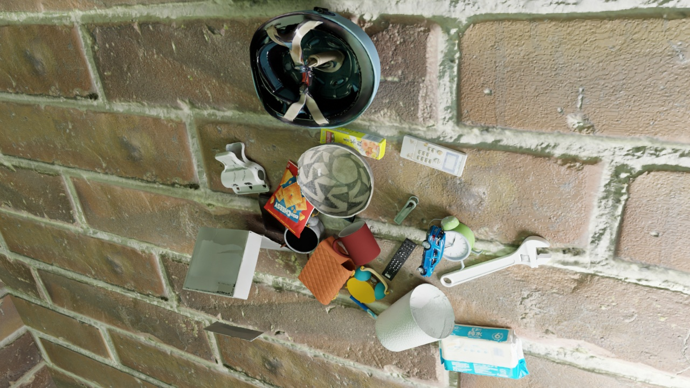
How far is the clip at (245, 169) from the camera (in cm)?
127.4
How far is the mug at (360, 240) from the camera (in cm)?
119.3
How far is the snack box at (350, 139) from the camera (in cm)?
108.9
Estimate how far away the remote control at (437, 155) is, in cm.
102.6
